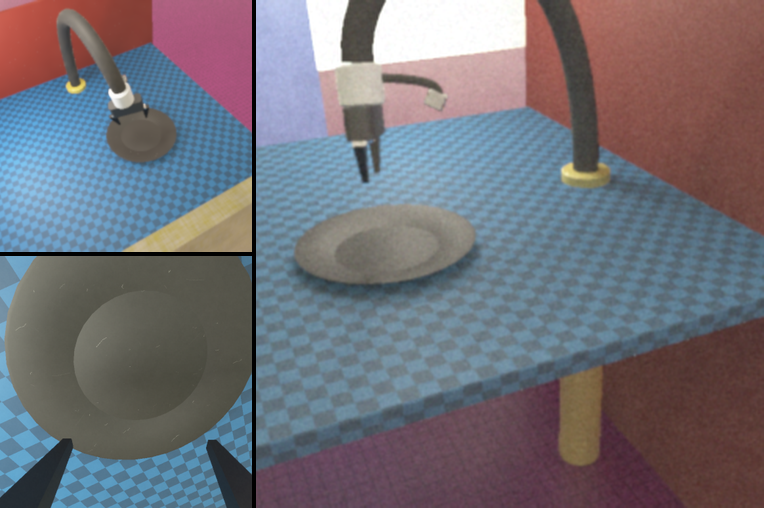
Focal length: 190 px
Is the point at (170, 442) farther from the camera than the point at (34, 400)? True or false?
True

Is it more than 19 cm from the camera to the point at (187, 507)? True or false?
True

Would you say the point at (78, 424) is behind the point at (59, 337), depth-wise, from the camera's view? True or false?
True

I need to know if the plate at (131, 348) is closer than 30 cm to the camera. True or false?
True

What is the Euclidean distance between the plate at (131, 348) and the point at (34, 400)?
11.5 cm

